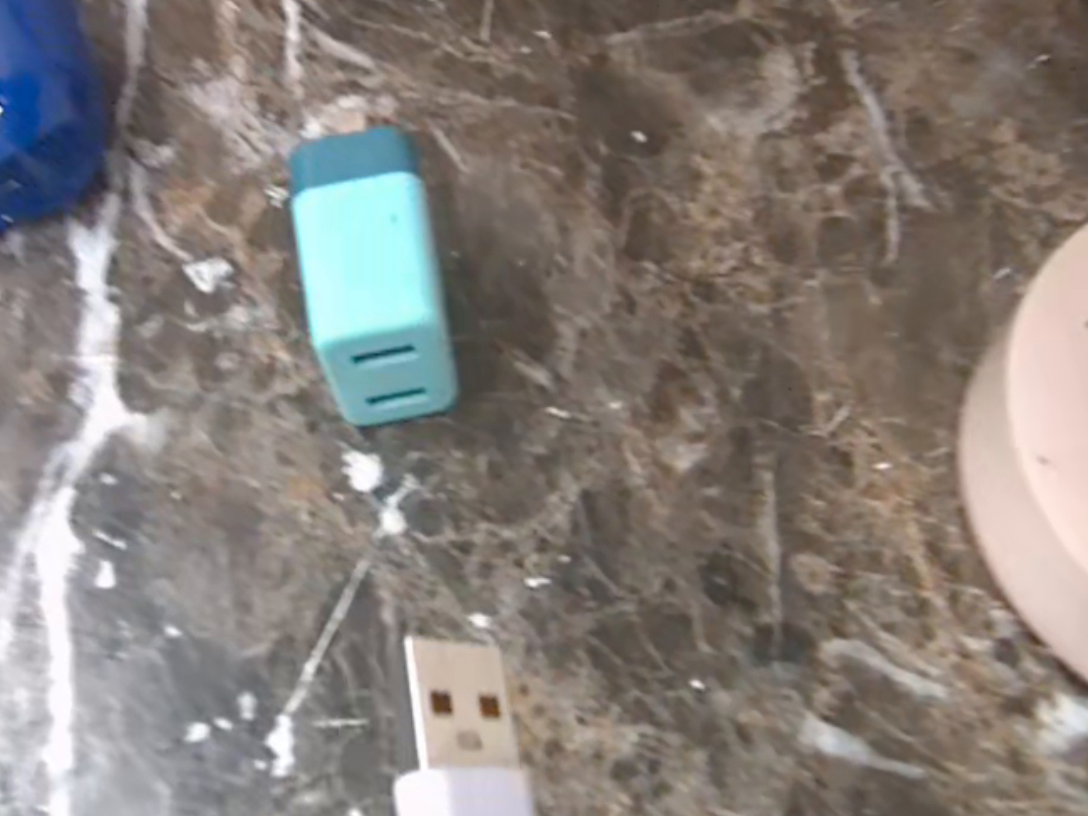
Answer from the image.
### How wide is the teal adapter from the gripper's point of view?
about 26mm

